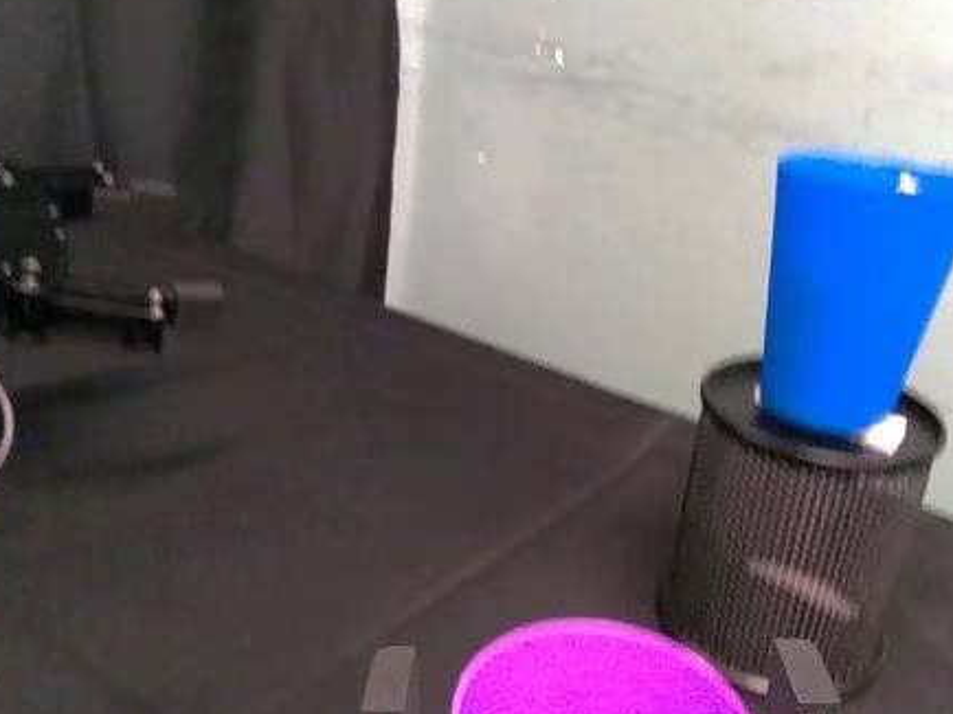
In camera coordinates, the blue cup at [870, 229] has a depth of 24.8 cm.
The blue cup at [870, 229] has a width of 5.0 cm.
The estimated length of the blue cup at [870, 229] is 9.6 cm.
